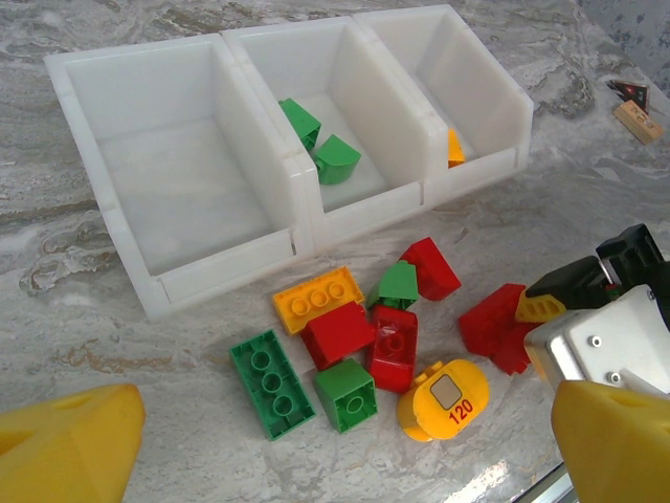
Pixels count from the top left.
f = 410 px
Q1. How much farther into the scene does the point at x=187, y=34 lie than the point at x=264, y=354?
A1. 13.9 cm

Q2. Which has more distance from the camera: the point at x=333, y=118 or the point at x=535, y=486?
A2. the point at x=333, y=118

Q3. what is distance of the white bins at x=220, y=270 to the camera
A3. 27.0 cm

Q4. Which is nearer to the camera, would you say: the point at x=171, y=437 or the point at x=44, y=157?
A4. the point at x=171, y=437

